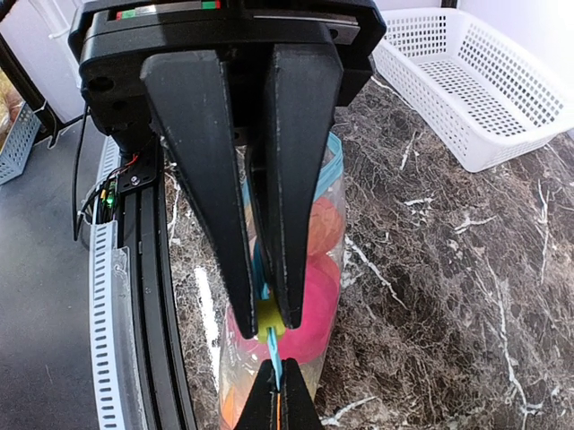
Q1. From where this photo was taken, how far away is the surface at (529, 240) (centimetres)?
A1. 30.2 cm.

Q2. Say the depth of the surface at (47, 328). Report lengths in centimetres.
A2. 32.7 cm.

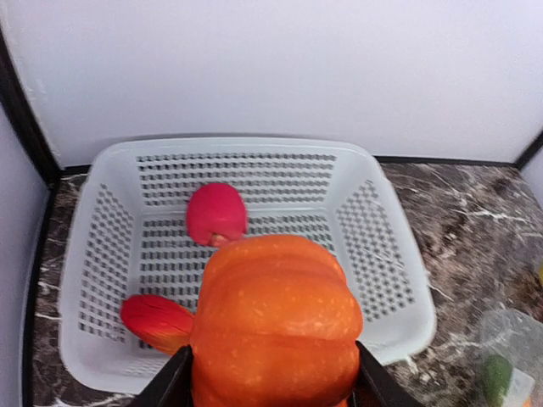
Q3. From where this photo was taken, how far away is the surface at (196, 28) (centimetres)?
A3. 29.8 cm.

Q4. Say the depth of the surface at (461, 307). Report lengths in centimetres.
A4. 36.3 cm.

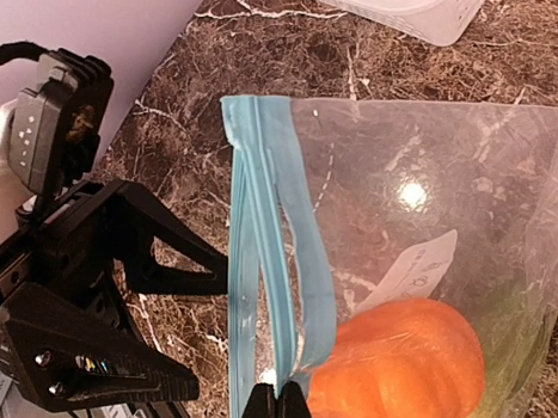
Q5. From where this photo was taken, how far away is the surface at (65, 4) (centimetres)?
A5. 47.9 cm.

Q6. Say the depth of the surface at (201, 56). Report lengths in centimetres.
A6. 51.3 cm.

